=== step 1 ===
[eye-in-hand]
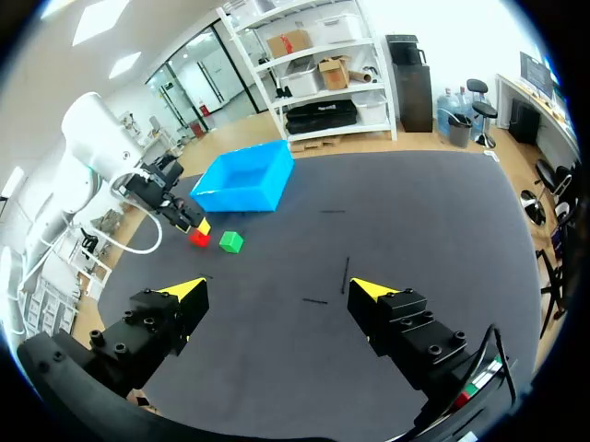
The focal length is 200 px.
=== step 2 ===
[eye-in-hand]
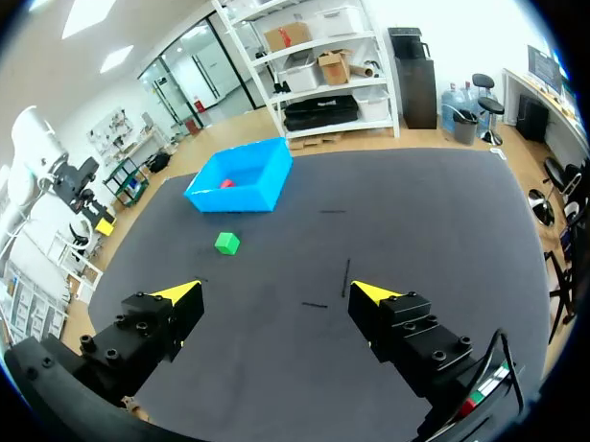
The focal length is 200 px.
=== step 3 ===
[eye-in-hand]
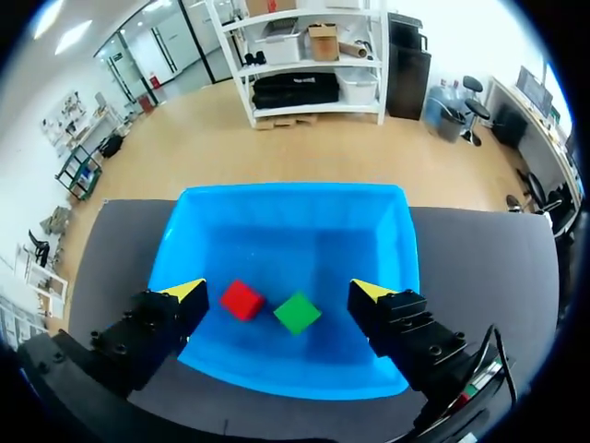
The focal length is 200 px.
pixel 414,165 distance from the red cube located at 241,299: 1366 mm.
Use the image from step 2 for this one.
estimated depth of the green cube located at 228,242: 348 mm.
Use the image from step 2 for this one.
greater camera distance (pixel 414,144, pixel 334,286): Pixel 414,144.
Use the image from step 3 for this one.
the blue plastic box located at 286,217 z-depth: 205 mm.
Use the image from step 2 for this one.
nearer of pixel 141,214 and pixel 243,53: Pixel 141,214.
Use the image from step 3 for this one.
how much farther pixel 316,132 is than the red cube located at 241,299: 1246 mm.
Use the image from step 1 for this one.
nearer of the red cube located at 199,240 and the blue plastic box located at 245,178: The red cube.
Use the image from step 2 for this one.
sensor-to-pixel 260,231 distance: 381 mm.
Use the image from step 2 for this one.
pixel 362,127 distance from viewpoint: 1612 mm.
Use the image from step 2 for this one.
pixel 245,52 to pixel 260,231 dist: 1773 mm.
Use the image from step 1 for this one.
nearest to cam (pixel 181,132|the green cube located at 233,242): The green cube located at 233,242.
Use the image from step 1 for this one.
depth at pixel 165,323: 65 mm.
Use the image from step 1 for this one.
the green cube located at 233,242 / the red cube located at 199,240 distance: 104 mm.
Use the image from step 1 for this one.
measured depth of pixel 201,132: 3857 mm.
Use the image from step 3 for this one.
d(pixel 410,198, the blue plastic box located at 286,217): 1062 mm.
